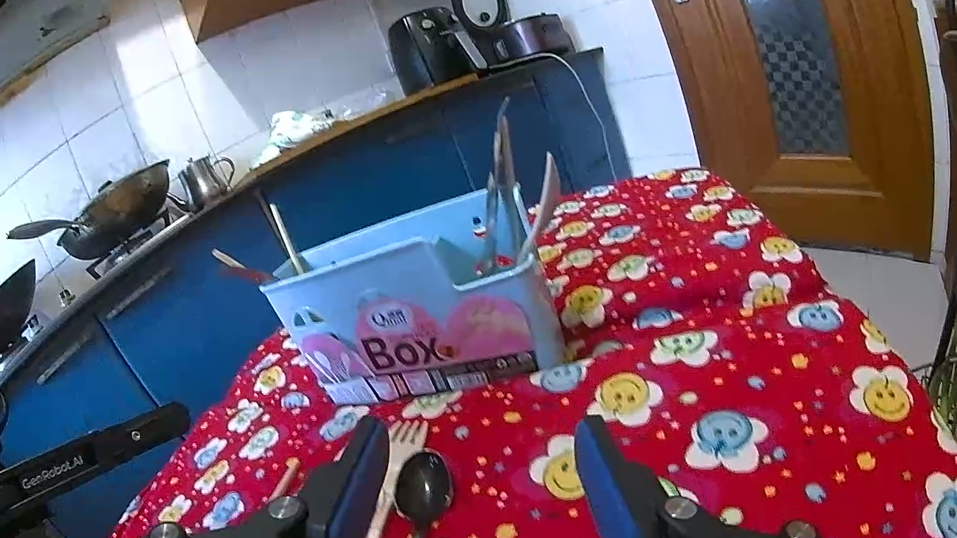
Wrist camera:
Need the closer of the utensil box seen at column 393, row 310 and the red cloth to the camera.
Answer: The red cloth
Please check if the utensil box seen at column 393, row 310's width goes beyond 20 cm. Return a boolean.
Answer: False
Compare the depth of the spoon seen at column 425, row 491 and the white fork; which is closer to the camera?
Answer: The spoon
